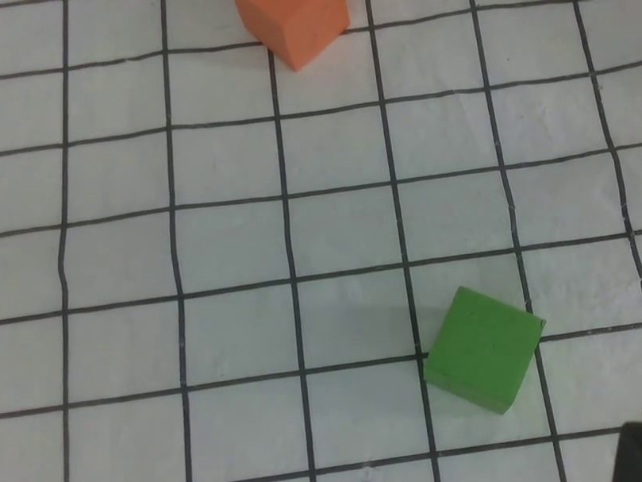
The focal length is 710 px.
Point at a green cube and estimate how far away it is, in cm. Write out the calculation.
Position in the image: (489, 334)
Edges: (440, 331), (527, 369)
Apparent span = √((527 − 440)² + (369 − 331)²) = 95 px
Real span ≈ 3.4 cm
Distance from the camera = focal length × real span / apparent span = 710 × 3.4 / 95 = 25.4 cm
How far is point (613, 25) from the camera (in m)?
0.340
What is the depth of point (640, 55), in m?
0.335
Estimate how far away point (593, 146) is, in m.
0.321
